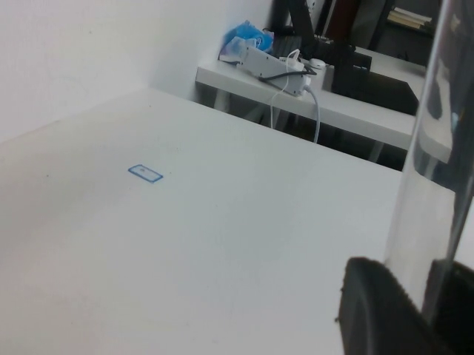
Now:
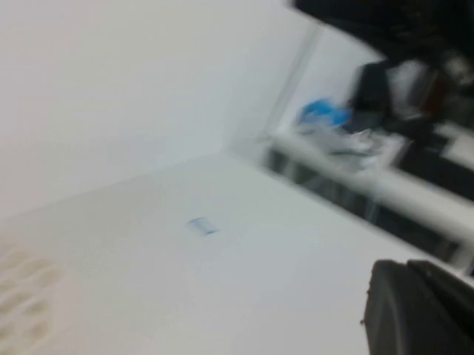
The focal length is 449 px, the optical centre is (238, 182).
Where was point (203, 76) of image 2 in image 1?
[19, 97]
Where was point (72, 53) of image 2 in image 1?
out of view
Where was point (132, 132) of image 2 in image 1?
out of view
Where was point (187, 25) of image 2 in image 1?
out of view
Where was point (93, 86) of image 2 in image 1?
out of view
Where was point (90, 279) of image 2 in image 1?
out of view
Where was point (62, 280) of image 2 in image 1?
out of view
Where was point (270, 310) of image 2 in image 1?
out of view
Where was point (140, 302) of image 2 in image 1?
out of view
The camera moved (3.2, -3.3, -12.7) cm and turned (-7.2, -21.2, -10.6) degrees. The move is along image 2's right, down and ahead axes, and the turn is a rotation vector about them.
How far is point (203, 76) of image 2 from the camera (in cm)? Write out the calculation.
Match in image 1: (19, 97)
Lens distortion: small
With the camera's turn undone = (19, 97) rotated by (7.2, 21.2, 10.6) degrees = (218, 25)
Parallax in y = 25 - 76 = -51 px
Pixels from centre = 25 - 182 = -157 px
Depth = (focal length * move down - pixels from centre * move ahead) / parallax = (449 * (-3.3) - (-157) * (-12.7)) / (-51) = (-1481.7 - 1993.9) / (-51) = -3475.6 / (-51) = 68.1 cm
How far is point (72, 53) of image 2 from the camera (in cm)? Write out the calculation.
Match in image 1: out of view, so can't triangulate
Depth ~ 48.3 cm
